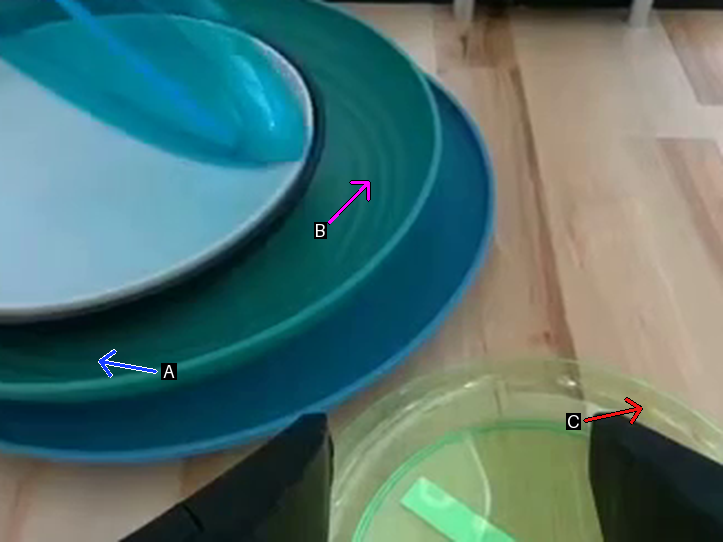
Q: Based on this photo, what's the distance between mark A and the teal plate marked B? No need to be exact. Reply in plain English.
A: ~12cm
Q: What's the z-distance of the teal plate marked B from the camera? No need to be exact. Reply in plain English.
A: Depth: 29cm.
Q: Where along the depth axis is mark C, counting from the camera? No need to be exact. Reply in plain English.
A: Depth: 25cm.
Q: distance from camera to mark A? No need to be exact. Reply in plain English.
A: Its depth is about 23cm.
